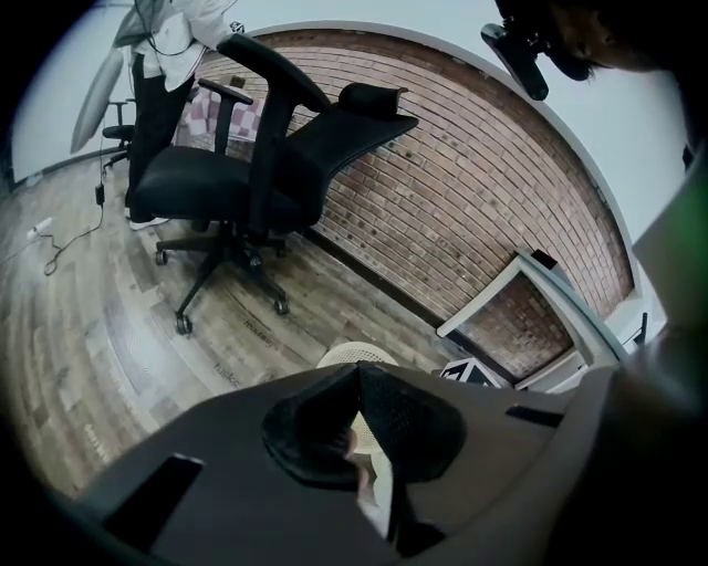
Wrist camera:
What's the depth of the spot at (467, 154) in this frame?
Looks like 619 millimeters.
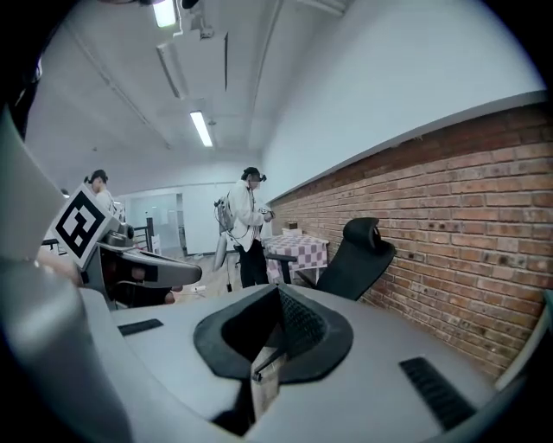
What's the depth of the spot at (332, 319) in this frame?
Looks like 56 millimeters.
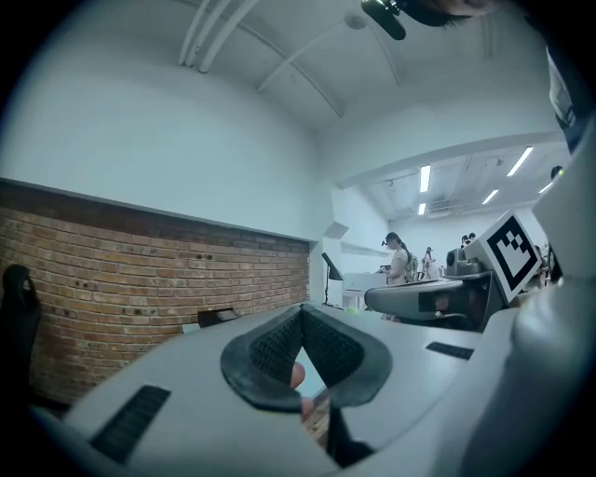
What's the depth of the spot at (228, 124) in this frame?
Looks like 885 millimeters.
